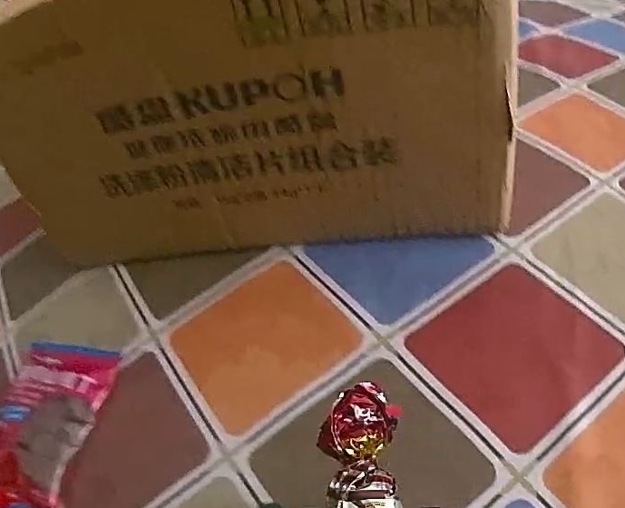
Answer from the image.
- farther from camera (point (267, 149) vs point (289, 264)): point (289, 264)
- point (125, 235) or point (170, 15) farther away: point (125, 235)
- d(point (226, 357), point (23, 407)): 9.6 centimetres
- point (23, 407) observed depth: 21.7 centimetres
- point (226, 357) range from camera: 23.1 centimetres
- measured depth of point (508, 131): 20.5 centimetres
